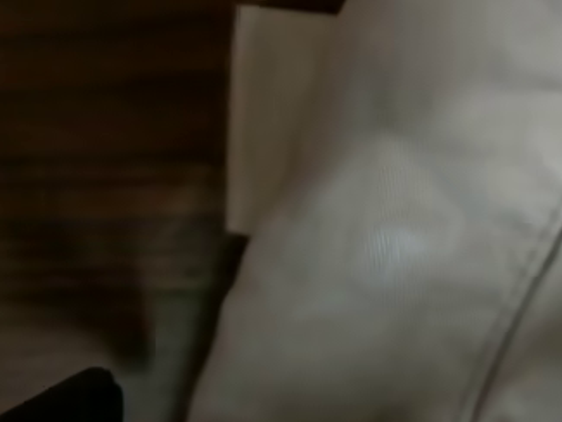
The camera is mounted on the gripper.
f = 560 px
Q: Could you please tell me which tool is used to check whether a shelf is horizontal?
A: A spirit level.
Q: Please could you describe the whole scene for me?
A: Pale, off-white cloth fills most of the right side, with a dark seam line running near the lower right. A light, flat rectangular piece sticks out from its left edge over a dark brown streaked surface. The lighting is dim, the image is blurry, and a black tip that is probably part of the gripper shows at the bottom left.
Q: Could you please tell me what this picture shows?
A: It is a blurry close-up of pale fabric with a seam and a small light tag-like piece at its edge, lying over a dark brown, wood-like surface.
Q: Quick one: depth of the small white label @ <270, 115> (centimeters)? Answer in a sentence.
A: The estimated depth of the small white label @ <270, 115> from the camera is 9.3cm.
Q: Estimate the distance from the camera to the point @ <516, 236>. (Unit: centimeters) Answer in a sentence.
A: The distance between the lens and the point @ <516, 236> is 8.4cm.
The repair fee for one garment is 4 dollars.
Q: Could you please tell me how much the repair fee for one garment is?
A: The repair fee is 4 dollars.
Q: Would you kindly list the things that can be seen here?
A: There is a pale piece of fabric, a light rectangular flap, a brown wood-like surface and a black object in the corner.
